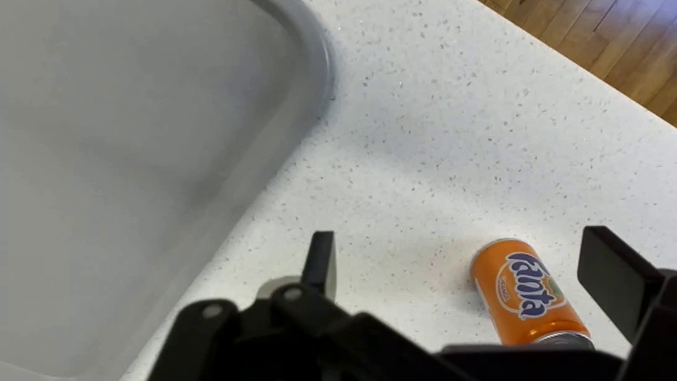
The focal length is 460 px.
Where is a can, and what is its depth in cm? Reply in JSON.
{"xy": [523, 291], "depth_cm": 32.4}
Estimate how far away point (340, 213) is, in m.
0.352
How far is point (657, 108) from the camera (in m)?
1.343
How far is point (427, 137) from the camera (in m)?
0.325
